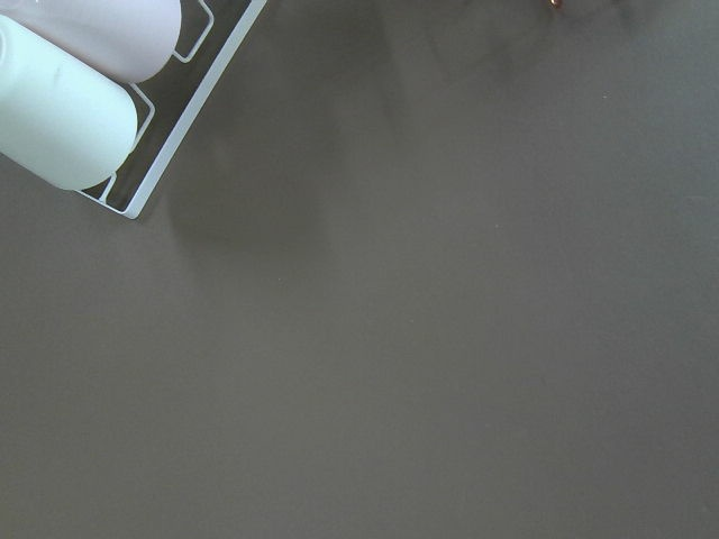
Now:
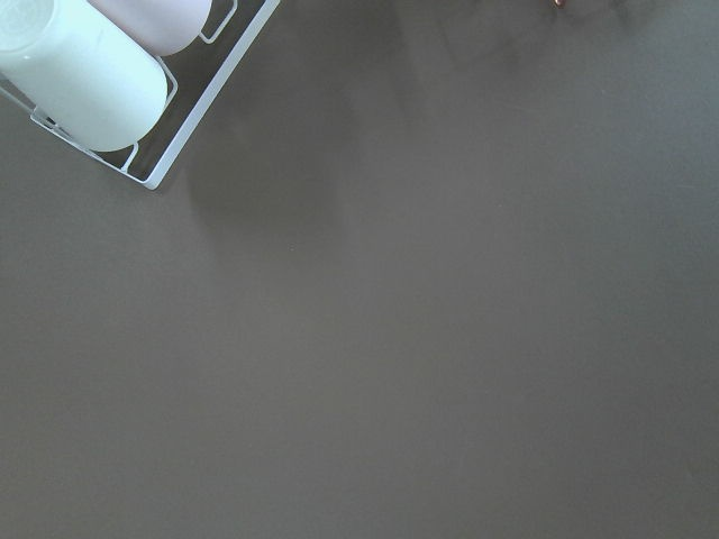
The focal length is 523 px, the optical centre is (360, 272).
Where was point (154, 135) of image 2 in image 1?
[132, 161]
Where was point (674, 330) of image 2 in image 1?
[687, 356]
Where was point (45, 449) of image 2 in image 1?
[37, 494]
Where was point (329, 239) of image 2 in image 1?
[319, 267]
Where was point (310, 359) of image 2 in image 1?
[303, 396]
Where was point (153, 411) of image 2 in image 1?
[144, 453]
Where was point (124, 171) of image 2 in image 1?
[102, 201]
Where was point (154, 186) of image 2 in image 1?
[134, 216]
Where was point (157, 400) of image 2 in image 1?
[148, 441]
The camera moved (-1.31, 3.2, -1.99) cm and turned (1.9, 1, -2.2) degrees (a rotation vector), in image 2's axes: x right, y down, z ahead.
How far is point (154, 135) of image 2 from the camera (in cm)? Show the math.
Match in image 1: (132, 161)
Lens distortion: small
With the camera's turn undone = (132, 161) rotated by (-1.9, -1, 2.2) degrees = (127, 169)
Shift in y = 169 - 135 = 34 px
Pixels from centre = 169 - 272 = -103 px
Depth = (focal length × move down - pixels from centre × move ahead) / shift = (523 × 3.2 - (-103) × (-1.99)) / 34 = (1673.6 - 204.97) / 34 = 1468.63 / 34 = 43.2 cm
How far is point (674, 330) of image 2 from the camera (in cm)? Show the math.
Match in image 1: (687, 356)
Lens distortion: small
With the camera's turn undone = (687, 356) rotated by (-1.9, -1, 2.2) degrees = (673, 385)
Shift in y = 385 - 330 = 55 px
Pixels from centre = 385 - 272 = 113 px
Depth = (focal length × move down - pixels from centre × move ahead) / shift = (523 × 3.2 - 113 × (-1.99)) / 55 = (1673.6 - (-224.87)) / 55 = 1898.47 / 55 = 34.5 cm
